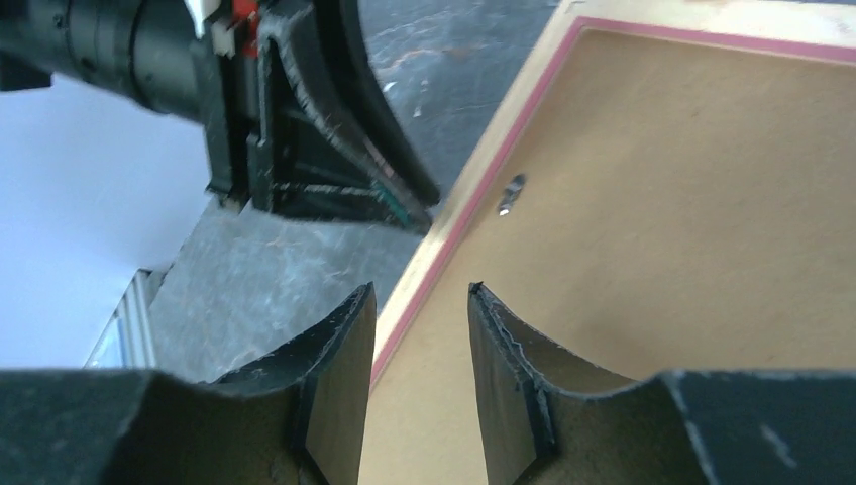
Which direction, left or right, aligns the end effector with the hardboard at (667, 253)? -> right
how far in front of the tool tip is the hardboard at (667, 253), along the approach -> approximately 1.0 inches
